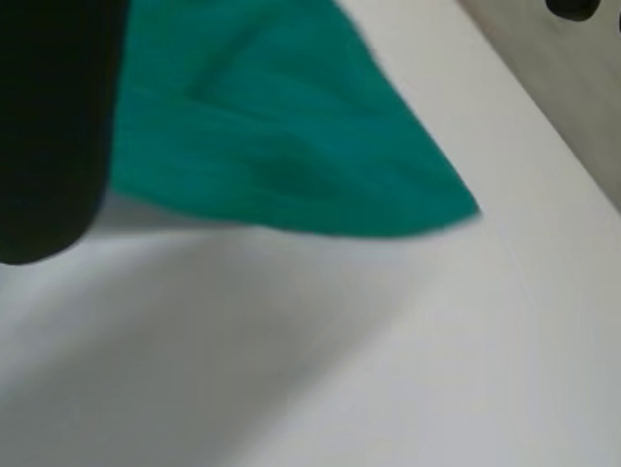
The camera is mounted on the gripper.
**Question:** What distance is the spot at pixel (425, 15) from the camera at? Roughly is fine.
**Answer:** 0.62 meters

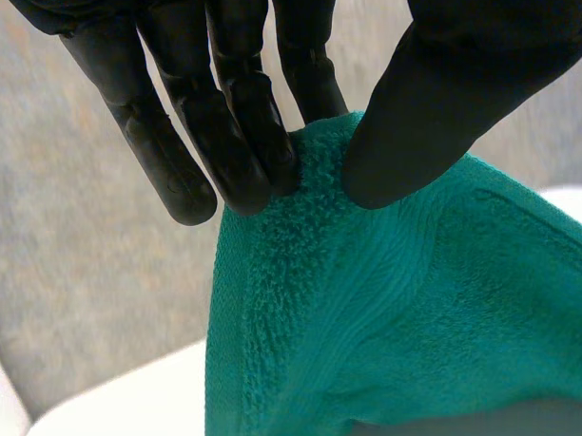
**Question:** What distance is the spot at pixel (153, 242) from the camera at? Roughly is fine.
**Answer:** 0.66 meters

